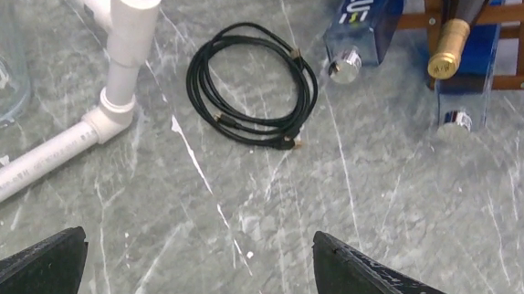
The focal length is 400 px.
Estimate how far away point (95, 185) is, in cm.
39.2
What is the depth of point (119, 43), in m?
0.296
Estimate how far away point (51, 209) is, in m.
0.372
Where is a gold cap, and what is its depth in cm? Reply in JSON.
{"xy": [453, 37], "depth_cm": 41.2}
